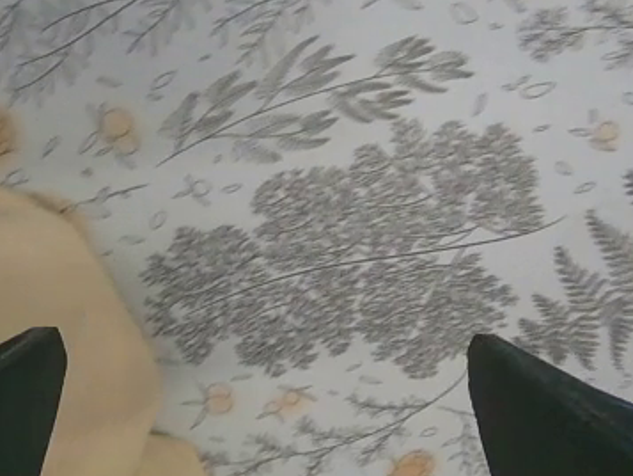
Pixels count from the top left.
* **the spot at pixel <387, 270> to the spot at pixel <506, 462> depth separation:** 14 centimeters.
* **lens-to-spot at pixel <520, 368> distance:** 12 centimeters.
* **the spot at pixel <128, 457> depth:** 26 centimeters.
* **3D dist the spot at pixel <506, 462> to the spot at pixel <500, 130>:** 15 centimeters.
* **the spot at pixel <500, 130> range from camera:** 25 centimeters.
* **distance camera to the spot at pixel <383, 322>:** 28 centimeters.
